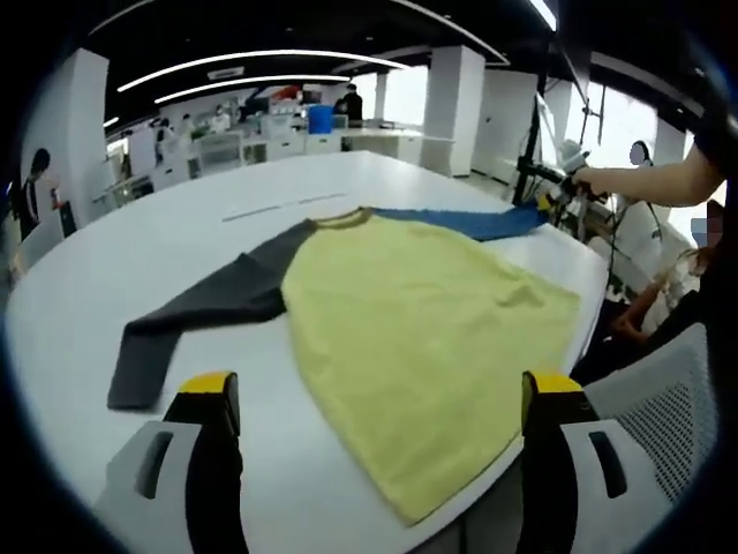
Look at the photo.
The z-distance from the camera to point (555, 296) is 30.6 centimeters.
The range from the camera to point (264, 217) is 44.7 centimeters.
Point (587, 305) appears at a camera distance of 29.3 centimeters.
